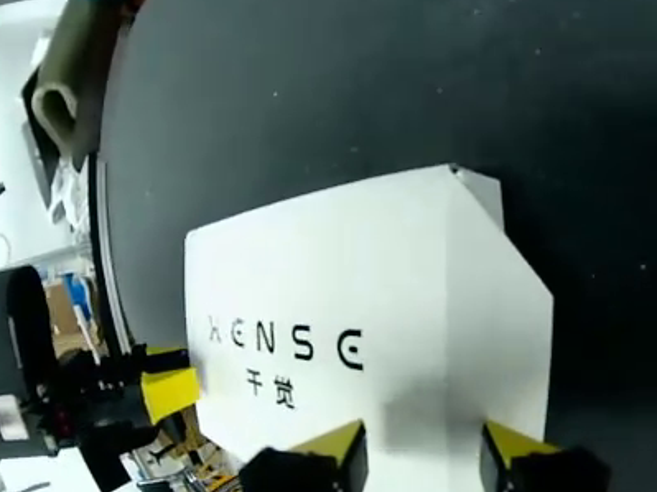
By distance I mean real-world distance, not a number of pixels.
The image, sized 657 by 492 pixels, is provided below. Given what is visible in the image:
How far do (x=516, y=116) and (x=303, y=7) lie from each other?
0.537 feet

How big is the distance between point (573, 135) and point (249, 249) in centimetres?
15.2

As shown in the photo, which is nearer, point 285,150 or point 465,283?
point 465,283

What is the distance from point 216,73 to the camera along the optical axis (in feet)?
0.890

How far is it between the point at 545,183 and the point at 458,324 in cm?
6.9

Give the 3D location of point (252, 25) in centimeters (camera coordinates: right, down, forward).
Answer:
(-7.2, -17.5, 23.3)

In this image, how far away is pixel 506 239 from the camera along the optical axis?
98 millimetres

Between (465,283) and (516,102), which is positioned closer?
(465,283)

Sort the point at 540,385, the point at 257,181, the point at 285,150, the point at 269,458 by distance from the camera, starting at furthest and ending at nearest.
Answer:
the point at 257,181 → the point at 285,150 → the point at 540,385 → the point at 269,458

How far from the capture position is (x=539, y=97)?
109 mm

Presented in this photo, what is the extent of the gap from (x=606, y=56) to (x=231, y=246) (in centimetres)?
19.6

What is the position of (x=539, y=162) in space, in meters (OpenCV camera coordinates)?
(0.078, -0.035, 0.113)

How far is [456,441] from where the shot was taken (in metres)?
0.089

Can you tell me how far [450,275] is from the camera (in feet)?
0.306

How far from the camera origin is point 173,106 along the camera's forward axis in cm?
34.0

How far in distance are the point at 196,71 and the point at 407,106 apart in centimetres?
25.5

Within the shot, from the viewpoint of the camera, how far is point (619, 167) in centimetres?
9.0

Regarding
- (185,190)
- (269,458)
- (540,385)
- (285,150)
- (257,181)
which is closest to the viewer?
(269,458)

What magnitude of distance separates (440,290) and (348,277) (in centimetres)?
3.8

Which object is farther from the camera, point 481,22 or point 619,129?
point 481,22

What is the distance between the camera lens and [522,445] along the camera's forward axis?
0.072 meters

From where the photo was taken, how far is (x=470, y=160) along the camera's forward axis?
133 millimetres

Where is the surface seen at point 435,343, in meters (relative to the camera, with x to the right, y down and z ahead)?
(0.030, 0.028, 0.093)
